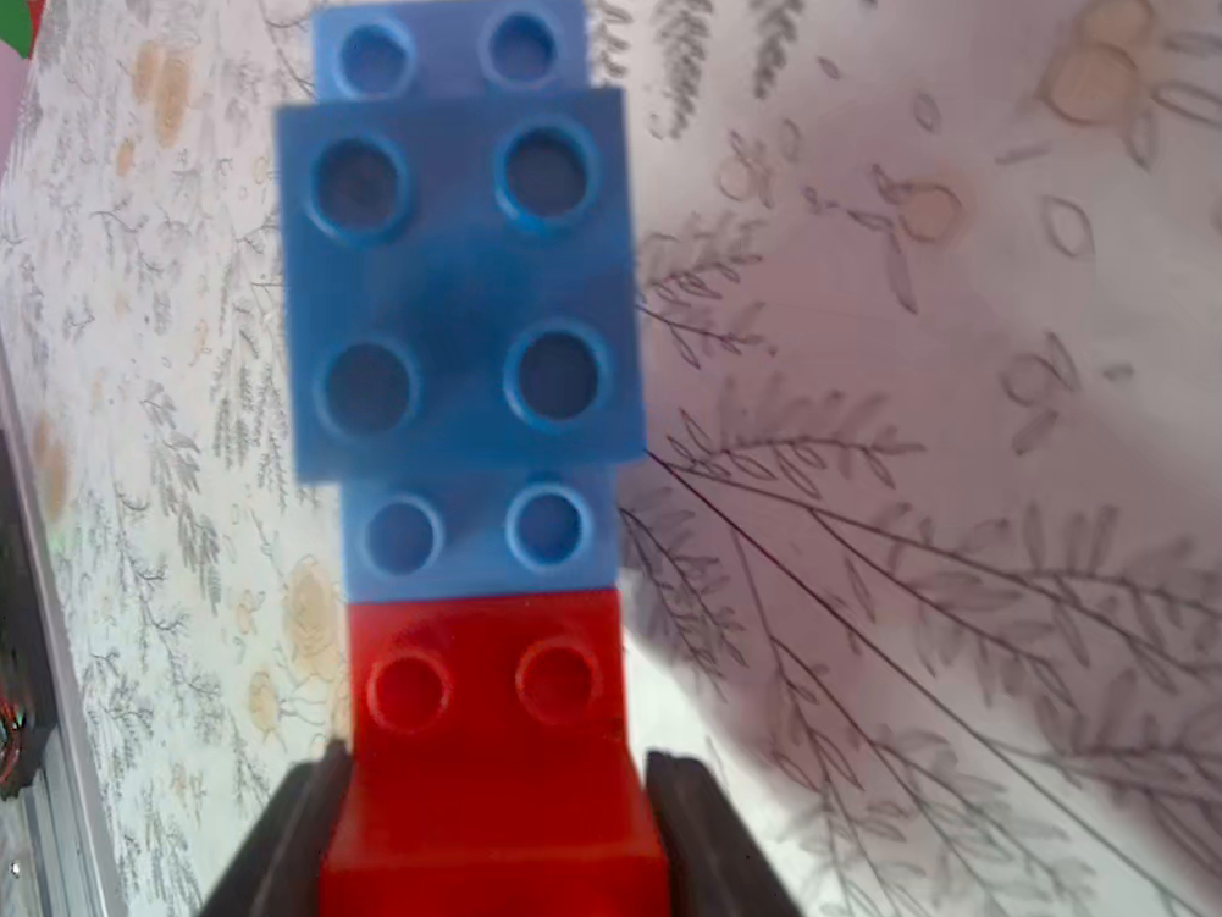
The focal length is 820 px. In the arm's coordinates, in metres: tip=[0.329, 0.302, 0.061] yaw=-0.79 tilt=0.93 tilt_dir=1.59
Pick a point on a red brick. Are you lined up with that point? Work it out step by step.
Red brick: pixel (496, 895)
Going straight down, the gripper lands at: (765, 717)
Error right in the picture ≈ 0.013 m (as if seen from straight overhead; perspective puts the point's pixel left of the landing spot)
Error up in the picture ≈ 0.004 m
Picture right, in the arm's axes = (cos(yaw), sin(yaw)) = (cos(-0.79), sin(-0.79)) = (0.704, -0.710)
Picture up, in the arm's axes = (-sin(yaw), cos(yaw)) = (0.710, 0.704)
Move = error right × picture right + error up × picture up = 0.013 × (0.704, -0.710) + 0.004 × (0.710, 0.704) = (0.012, -0.006) m
Target = tip + move = (0.329, 0.302) + (0.012, -0.006) = (0.341, 0.296) m
Length of the move = √(0.012² + (-0.006)²) = 0.013 m
Lined up (within 0.02 m)? 0.013 < 0.02, so yes
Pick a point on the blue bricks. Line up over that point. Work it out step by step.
Blue bricks: pixel (465, 279)
Going straight down, the gripper lands at: (765, 717)
Error right in the picture ≈ 0.008 m (as if seen from straight overhead; perspective puts the point's pixel left of the landing spot)
Error up in the picture ≈ 0.055 m
Picture right, in the arm's axes = (cos(yaw), sin(yaw)) = (cos(-0.79), sin(-0.79)) = (0.704, -0.710)
Picture up, in the arm's axes = (-sin(yaw), cos(yaw)) = (0.710, 0.704)
Move = error right × picture right + error up × picture up = 0.008 × (0.704, -0.710) + 0.055 × (0.710, 0.704) = (0.045, 0.033) m
Target = tip + move = (0.329, 0.302) + (0.045, 0.033) = (0.374, 0.335) m
Length of the move = √(0.045² + 0.033²) = 0.056 m
Already lined up (within 0.02 m)? 0.056 ≥ 0.02, so no
